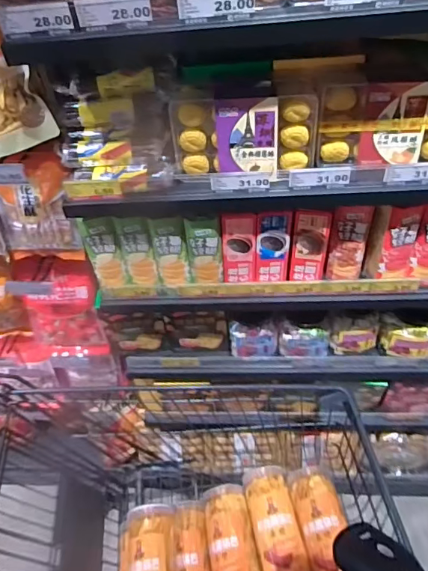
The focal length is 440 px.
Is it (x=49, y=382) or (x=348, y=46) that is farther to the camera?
(x=49, y=382)

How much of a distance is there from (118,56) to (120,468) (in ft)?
3.60

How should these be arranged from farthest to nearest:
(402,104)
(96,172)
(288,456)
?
(288,456) → (96,172) → (402,104)

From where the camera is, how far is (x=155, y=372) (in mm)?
1203

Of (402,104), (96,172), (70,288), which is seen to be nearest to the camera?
(402,104)

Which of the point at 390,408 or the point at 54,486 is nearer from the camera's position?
the point at 54,486

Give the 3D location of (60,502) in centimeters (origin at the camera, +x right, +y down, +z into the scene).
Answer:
(-32.4, 42.3, 104.7)

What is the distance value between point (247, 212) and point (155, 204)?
156mm

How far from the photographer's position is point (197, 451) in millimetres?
1376

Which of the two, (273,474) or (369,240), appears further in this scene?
(273,474)

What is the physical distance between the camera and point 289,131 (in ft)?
2.08

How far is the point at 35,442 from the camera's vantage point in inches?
41.63

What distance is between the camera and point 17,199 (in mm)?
779

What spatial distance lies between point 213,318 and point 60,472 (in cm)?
45.9

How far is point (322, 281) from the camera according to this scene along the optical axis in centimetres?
88.4

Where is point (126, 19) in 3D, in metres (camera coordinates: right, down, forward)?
(-0.106, -0.323, 0.466)

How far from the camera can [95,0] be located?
447 mm

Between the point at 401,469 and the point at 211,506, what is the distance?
0.64 meters

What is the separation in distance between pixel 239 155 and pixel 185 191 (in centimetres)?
10.5

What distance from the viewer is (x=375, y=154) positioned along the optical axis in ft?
2.22

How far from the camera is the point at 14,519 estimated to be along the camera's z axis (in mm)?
989

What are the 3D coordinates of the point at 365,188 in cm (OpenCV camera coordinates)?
(23.8, -15.8, 68.9)

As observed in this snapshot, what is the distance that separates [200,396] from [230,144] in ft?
2.49
